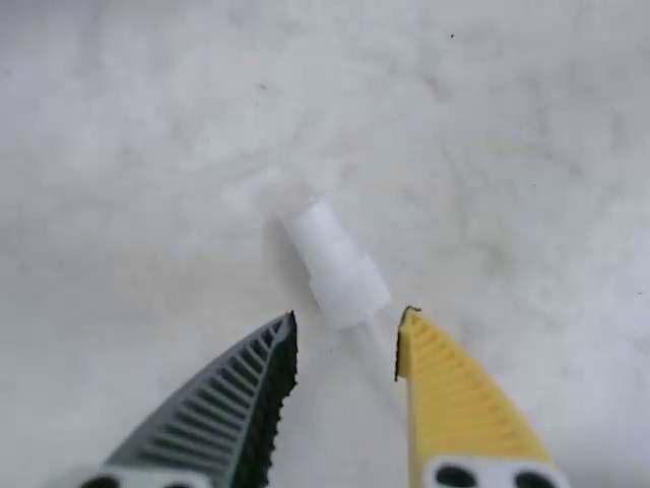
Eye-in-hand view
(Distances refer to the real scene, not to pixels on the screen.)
* **distance from the point at [213, 161] to the point at [16, 254]:** 7.7 cm
* **direct distance the point at [85, 210]–the point at [226, 51]:** 7.6 cm
* **camera-to-point at [213, 161] distance:** 16.6 cm
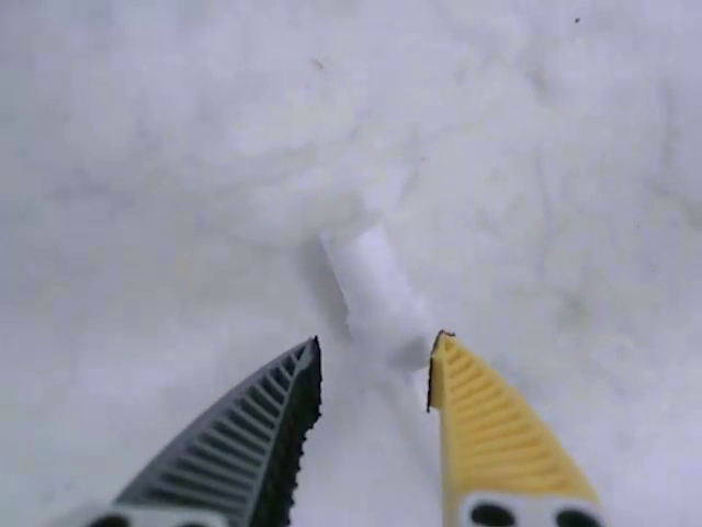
* **distance from the point at [128, 305] to the point at [589, 147]:** 14.8 cm
* **direct distance the point at [338, 44]–the point at [291, 33]:** 1.3 cm
* **camera-to-point at [128, 305] distance:** 15.6 cm
